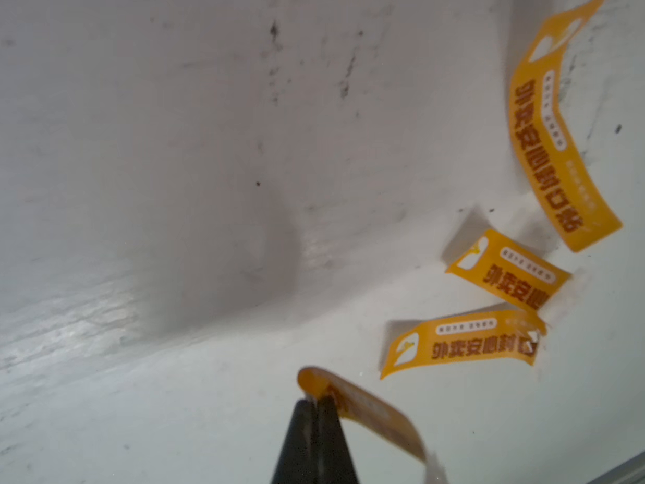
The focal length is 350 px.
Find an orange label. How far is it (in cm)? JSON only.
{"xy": [583, 218], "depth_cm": 11.5}
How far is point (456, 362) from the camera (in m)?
0.142
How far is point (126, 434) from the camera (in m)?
0.112
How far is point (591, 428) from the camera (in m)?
0.194
